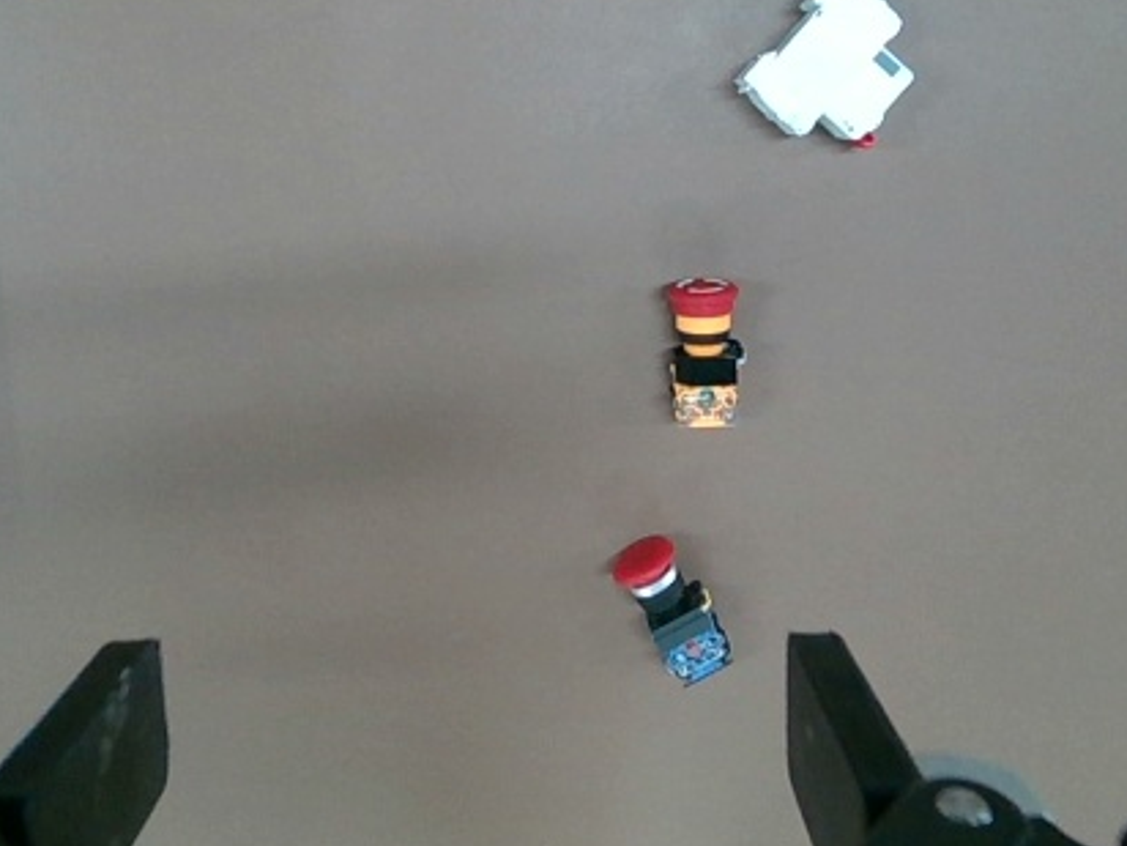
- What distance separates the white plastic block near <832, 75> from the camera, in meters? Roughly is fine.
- around 0.54 meters
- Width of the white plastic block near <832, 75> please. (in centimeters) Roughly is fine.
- around 8 centimeters
